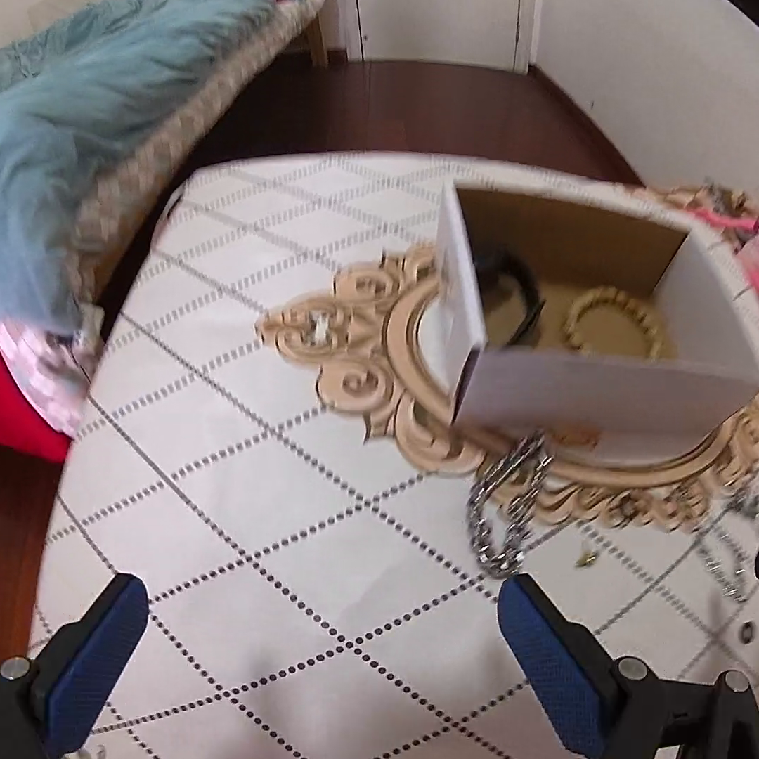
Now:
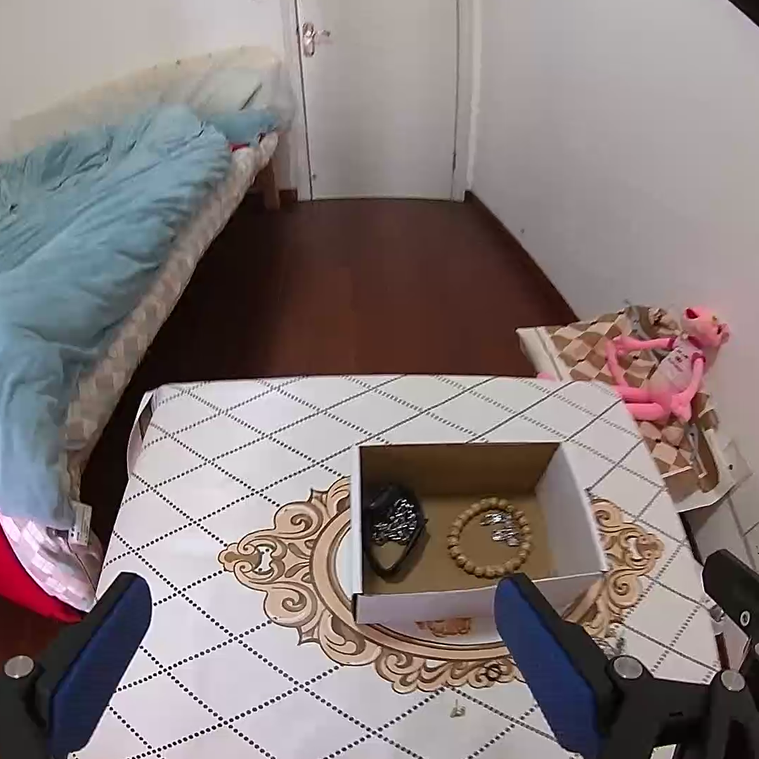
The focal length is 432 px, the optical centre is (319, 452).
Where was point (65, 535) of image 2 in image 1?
[69, 342]
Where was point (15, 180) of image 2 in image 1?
[35, 53]
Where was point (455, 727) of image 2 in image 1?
[579, 582]
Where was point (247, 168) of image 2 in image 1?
[292, 16]
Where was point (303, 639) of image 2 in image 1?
[372, 433]
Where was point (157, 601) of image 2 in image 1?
[166, 388]
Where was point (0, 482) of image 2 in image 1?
out of view
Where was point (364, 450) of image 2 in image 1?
[463, 193]
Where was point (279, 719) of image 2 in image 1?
[330, 555]
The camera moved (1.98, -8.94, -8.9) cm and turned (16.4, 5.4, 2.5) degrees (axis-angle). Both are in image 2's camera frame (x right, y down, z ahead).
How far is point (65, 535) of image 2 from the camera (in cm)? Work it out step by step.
Same point in image 1: (69, 342)
Lens distortion: too large to triangulate
Depth by eye ~ 43.5 cm
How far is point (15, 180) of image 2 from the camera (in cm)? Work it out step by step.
Same point in image 1: (35, 53)
Lens distortion: too large to triangulate
Depth by eye ~ 124.6 cm
